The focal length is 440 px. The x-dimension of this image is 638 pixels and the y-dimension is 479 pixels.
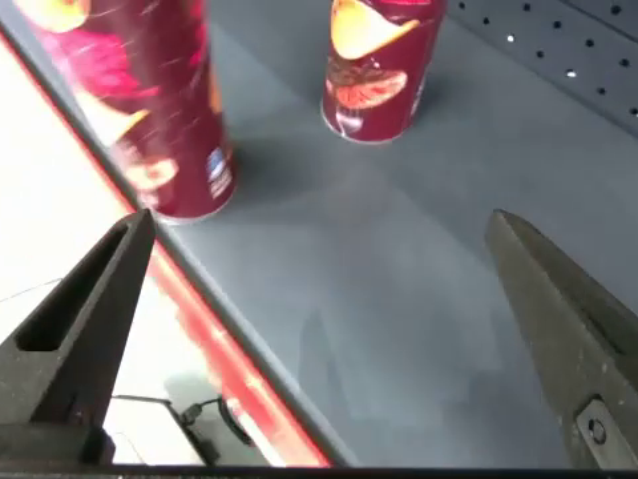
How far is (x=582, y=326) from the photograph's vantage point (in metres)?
0.086

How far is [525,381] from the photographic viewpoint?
23.9 centimetres

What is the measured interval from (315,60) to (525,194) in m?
0.183

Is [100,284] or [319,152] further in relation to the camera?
[319,152]

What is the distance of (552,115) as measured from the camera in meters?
0.327

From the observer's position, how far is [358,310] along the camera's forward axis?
250 mm

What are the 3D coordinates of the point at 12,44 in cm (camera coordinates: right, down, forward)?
(-25.8, -16.4, 34.6)

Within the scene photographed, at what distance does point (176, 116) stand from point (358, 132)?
14.5 cm

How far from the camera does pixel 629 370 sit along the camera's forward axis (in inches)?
3.02

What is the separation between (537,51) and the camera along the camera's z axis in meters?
0.336

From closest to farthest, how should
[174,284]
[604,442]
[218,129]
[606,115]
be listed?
1. [604,442]
2. [218,129]
3. [174,284]
4. [606,115]

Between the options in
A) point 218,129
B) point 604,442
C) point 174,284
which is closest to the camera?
point 604,442

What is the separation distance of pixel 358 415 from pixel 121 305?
16.1cm

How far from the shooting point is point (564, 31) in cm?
31.6

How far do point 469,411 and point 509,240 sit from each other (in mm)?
146

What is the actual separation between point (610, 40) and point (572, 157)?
77mm

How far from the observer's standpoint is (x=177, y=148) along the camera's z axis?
19.5cm

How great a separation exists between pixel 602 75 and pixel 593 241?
121mm

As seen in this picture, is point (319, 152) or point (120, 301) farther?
point (319, 152)

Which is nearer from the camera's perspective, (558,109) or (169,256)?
(169,256)

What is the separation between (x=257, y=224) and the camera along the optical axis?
0.894 feet

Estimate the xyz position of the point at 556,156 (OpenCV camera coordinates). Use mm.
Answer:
(159, -56, 309)

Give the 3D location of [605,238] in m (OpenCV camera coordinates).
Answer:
(0.174, 0.000, 0.282)
